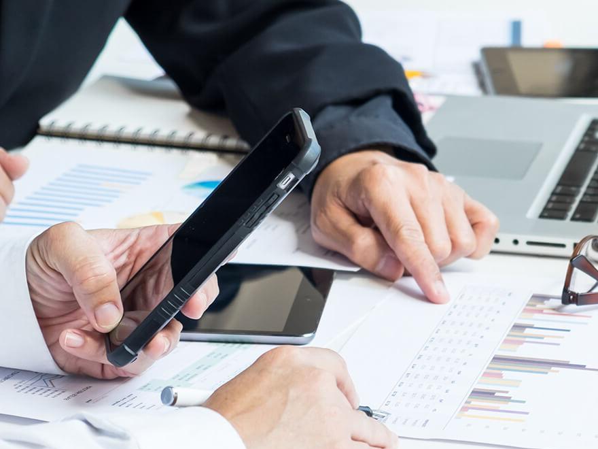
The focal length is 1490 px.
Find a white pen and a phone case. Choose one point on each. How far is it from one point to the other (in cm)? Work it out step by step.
White pen: at (204, 394), depth ≈ 78.7 cm
Phone case: at (223, 245), depth ≈ 78.2 cm
Gap in the image plane ≈ 7.9 cm
Depth gap = 78.7 − 78.2 = 0.5 cm
Straight-line distance = √(gap in the image plane² + depth gap²) = √(7.9² + 0.5²) = 7.9 cm
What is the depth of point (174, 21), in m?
1.264
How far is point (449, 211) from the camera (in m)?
0.978
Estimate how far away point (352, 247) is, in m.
0.971
